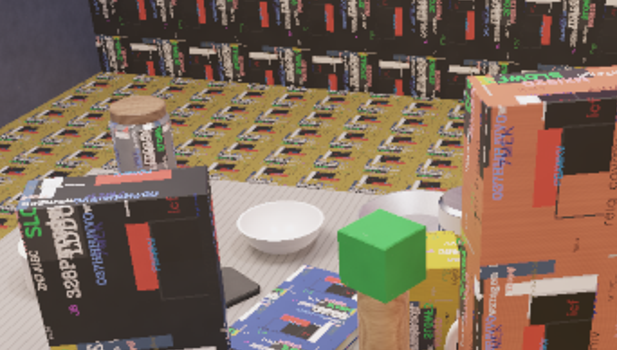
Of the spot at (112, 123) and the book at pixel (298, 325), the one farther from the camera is the spot at (112, 123).
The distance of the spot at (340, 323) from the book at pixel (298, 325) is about 4 cm.
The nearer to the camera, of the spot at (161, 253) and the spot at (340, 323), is the spot at (161, 253).
